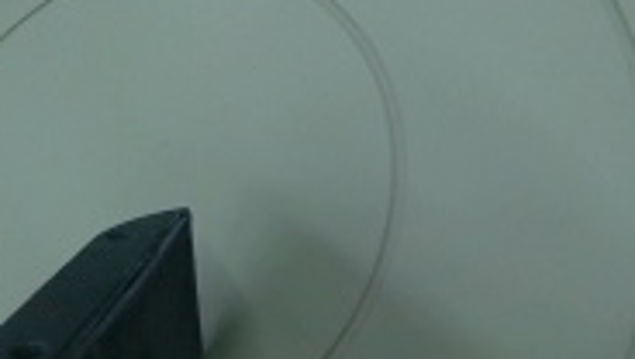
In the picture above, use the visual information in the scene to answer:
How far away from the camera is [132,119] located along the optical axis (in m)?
0.11

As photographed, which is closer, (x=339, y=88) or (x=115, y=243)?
(x=115, y=243)

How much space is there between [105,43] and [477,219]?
0.06 metres

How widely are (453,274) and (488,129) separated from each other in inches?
0.89

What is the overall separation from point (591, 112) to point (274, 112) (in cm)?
4.6

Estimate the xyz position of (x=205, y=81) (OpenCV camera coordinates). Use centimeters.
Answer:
(-1.6, -1.4, 11.1)

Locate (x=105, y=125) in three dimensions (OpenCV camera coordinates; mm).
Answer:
(-31, -8, 114)

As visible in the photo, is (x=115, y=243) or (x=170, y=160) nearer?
(x=115, y=243)

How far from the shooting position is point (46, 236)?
11.0 cm

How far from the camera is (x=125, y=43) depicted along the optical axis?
11.9 centimetres

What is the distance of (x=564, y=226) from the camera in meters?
0.10

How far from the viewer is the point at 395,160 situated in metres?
0.11

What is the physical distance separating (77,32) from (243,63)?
0.096 ft

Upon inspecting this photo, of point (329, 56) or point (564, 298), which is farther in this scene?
point (329, 56)

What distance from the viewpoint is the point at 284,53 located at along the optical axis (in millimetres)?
123

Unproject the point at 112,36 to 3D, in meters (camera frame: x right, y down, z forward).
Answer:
(-0.031, -0.022, 0.120)

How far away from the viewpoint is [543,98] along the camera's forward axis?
4.35 inches

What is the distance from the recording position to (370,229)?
0.344 ft

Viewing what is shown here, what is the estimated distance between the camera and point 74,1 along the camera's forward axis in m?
0.12

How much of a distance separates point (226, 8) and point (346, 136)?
30mm

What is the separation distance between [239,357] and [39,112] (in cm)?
4.9
